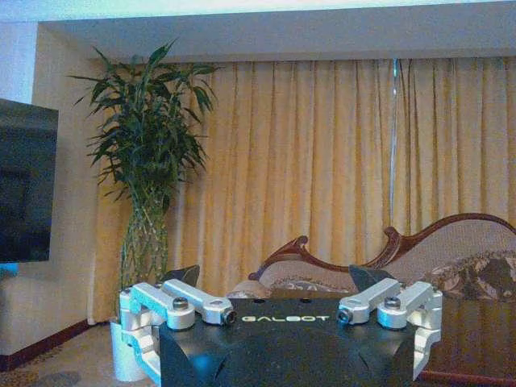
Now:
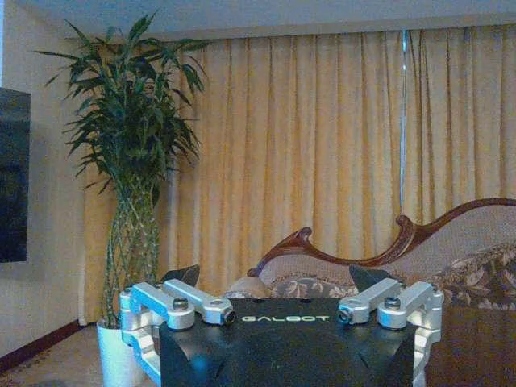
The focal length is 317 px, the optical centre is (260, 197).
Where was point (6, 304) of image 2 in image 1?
[26, 301]
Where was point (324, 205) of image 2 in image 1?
[320, 217]
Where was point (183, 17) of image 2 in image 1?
[195, 44]
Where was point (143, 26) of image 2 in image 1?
[161, 53]
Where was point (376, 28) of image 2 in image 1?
[370, 56]
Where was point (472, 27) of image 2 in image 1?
[456, 58]
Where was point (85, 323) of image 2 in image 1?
[94, 323]
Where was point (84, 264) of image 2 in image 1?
[94, 266]
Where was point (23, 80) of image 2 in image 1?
[50, 97]
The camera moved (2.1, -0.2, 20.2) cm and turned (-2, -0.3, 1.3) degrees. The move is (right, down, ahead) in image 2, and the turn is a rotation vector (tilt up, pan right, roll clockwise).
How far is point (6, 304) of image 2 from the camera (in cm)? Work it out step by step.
Match in image 1: (26, 301)
Lens distortion: small
Without the rotation = (26, 301) rotated by (2, 0.3, -1.3) degrees = (33, 294)
Shift in x = 33 - 6 = 27 px
Pixels from centre = 33 - 260 = -227 px
Depth = (focal length * move right - pixels from centre * move ahead) / shift = (317 * 2.1 - (-227) * 20.2) / 27 = (665.7 - (-4585.4)) / 27 = 5251.1 / 27 = 194.5 cm
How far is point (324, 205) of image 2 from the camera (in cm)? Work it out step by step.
Match in image 1: (320, 217)
Lens distortion: small
Without the rotation = (320, 217) rotated by (2, 0.3, -1.3) degrees = (322, 205)
Shift in x = 322 - 324 = -2 px, too small to triangulate
Estimated depth ~ 238.2 cm
